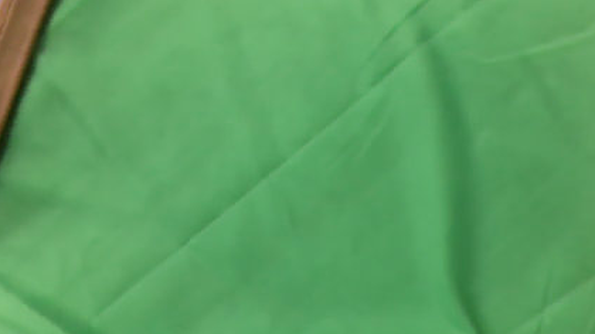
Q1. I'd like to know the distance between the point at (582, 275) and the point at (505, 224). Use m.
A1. 0.055 m

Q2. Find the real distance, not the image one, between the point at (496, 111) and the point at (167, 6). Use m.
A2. 0.230 m

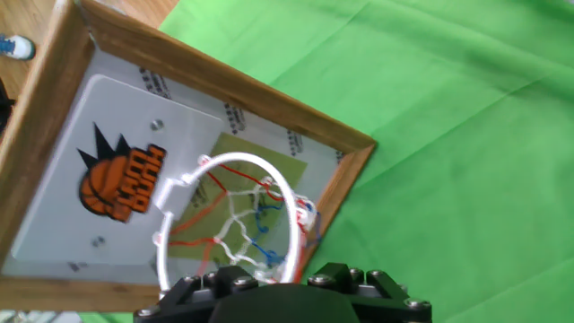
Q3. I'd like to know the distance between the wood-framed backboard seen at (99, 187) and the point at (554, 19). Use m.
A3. 0.478 m

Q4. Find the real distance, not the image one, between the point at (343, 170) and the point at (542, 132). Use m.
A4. 0.216 m

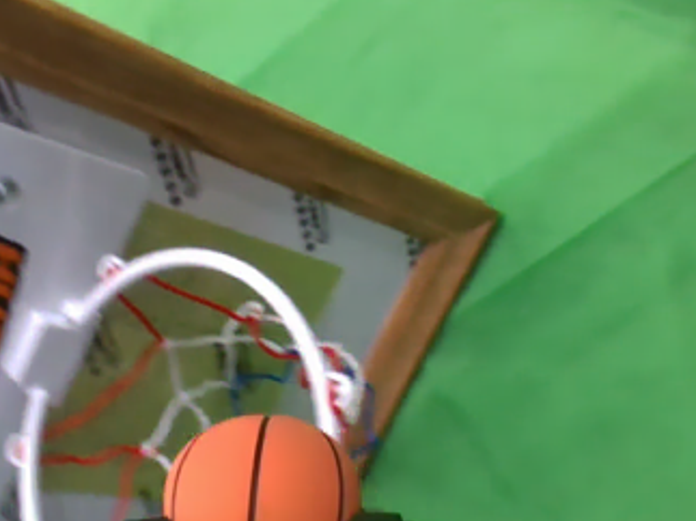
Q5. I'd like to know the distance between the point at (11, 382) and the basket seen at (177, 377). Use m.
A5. 0.073 m

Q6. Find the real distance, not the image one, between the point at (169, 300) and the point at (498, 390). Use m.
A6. 0.211 m

